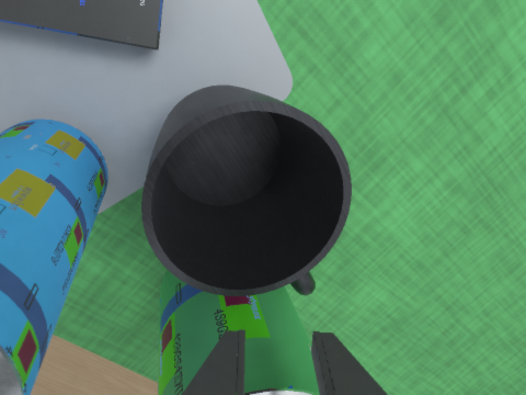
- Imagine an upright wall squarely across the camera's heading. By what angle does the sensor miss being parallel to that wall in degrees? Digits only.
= 62
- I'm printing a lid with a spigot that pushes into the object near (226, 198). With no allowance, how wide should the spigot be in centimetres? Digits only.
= 7
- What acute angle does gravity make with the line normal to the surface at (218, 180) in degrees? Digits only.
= 0
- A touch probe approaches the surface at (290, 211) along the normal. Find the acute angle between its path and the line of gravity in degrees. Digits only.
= 87
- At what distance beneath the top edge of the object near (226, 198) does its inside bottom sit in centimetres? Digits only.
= 7
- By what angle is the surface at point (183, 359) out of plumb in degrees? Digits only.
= 0
